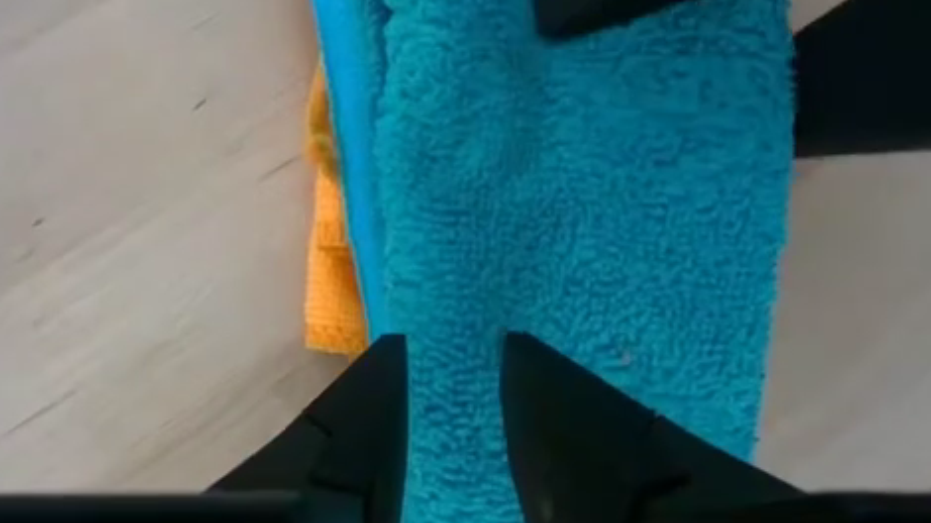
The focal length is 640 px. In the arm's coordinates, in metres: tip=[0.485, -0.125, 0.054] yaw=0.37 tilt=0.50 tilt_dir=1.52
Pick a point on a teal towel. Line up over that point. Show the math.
Teal towel: at (567, 169)
Going straight down, the gripper lands at: (424, 361)
Offset right in the image ≈ 0.026 m
Offset up in the image ≈ 0.037 m
Image right, in the arm's axes = (cos(yaw), sin(yaw)) = (cos(0.37), sin(0.37)) = (0.932, 0.362)
Image up, in the arm's axes = (-sin(yaw), cos(yaw)) = (-0.362, 0.932)
Move = offset right · image right + offset up · image up = 0.026 · (0.932, 0.362) + 0.037 · (-0.362, 0.932) = (0.011, 0.044) m
New position = tip + move = (0.485, -0.125) + (0.011, 0.044) = (0.496, -0.081) m
Length of the move = √(0.011² + 0.044²) = 0.045 m
Lined up before moving (within 0.02 m)? 0.045 ≥ 0.02, so no
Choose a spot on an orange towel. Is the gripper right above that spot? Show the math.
Orange towel: at (333, 304)
Going straight down, the gripper lands at: (424, 361)
Offset right in the image ≈ -0.013 m
Offset up in the image ≈ 0.013 m
Image right, in the arm's axes = (cos(yaw), sin(yaw)) = (cos(0.37), sin(0.37)) = (0.932, 0.362)
Image up, in the arm's axes = (-sin(yaw), cos(yaw)) = (-0.362, 0.932)
Move = offset right · image right + offset up · image up = -0.013 · (0.932, 0.362) + 0.013 · (-0.362, 0.932) = (-0.017, 0.007) m
New position = tip + move = (0.485, -0.125) + (-0.017, 0.007) = (0.468, -0.118) m
Length of the move = √((-0.017)² + 0.007²) = 0.018 m
Lined up (within 0.02 m)? 0.018 < 0.02, so yes
